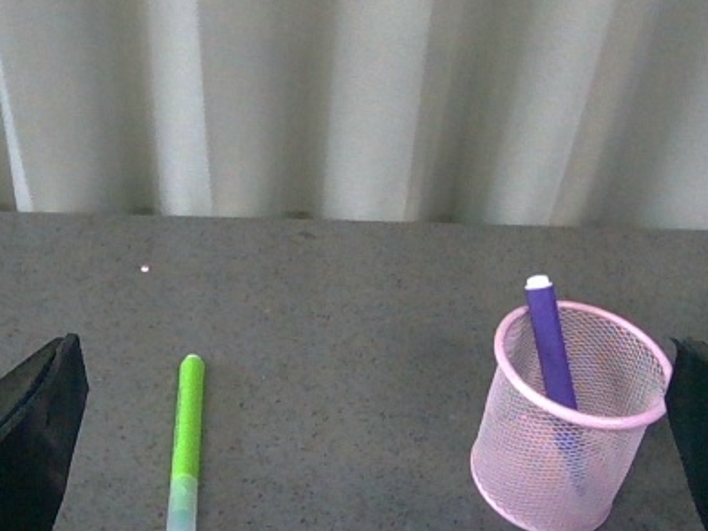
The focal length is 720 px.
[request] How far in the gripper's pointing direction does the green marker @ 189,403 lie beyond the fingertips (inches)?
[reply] 10.0 in.
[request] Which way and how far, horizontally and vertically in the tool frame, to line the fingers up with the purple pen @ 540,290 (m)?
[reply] 0.118 m to the right, then 0.160 m down.
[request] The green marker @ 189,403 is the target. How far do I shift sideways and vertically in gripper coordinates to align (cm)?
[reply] 8.0 cm to the left, then 25.6 cm down.
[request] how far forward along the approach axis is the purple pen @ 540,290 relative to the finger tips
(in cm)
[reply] 23.8 cm.
